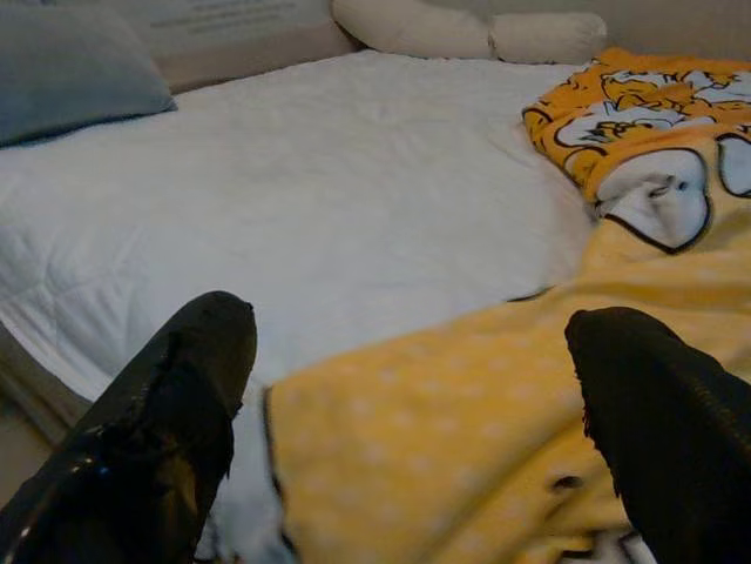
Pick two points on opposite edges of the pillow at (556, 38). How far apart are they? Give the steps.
Real size ≈ 26.3 cm
Endpoints: (491, 38), (606, 38)
Size in the image = 606 - 491 = 115 px
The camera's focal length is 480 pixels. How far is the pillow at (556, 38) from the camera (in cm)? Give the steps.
Distance from the camera = focal length × real size / size in the image = 480 × 26.3 / 115 = 109.8 cm
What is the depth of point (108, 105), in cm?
85.4
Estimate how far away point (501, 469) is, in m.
0.23
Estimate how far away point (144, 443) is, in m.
0.06
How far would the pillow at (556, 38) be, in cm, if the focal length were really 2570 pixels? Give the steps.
Distance from the camera = focal length × real size / size in the image = 2570 × 26.3 / 115 = 587.7 cm
